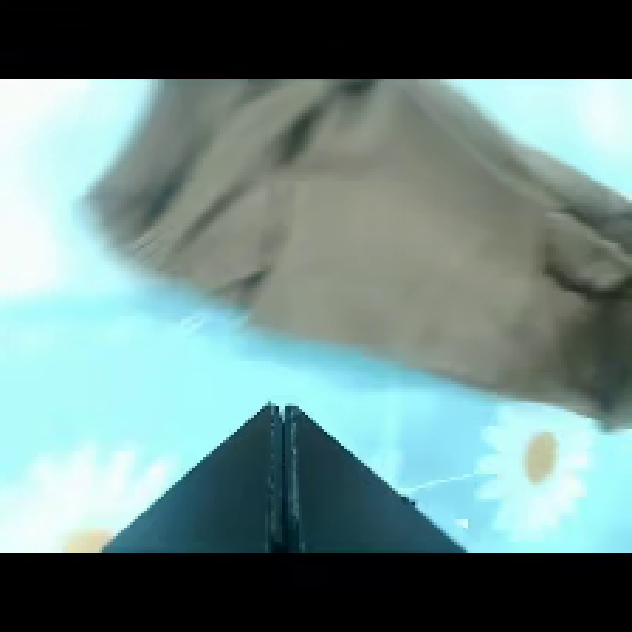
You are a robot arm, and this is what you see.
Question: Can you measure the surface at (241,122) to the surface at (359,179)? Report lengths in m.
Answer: 0.077m.

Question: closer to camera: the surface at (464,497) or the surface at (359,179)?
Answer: The surface at (359,179).

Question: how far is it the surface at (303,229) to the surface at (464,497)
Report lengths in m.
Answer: 0.211m.

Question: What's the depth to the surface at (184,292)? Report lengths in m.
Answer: 0.330m.

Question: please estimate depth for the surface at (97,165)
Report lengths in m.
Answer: 0.301m.

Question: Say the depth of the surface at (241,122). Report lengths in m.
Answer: 0.334m.

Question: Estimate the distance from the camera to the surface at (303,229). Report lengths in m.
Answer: 0.360m.

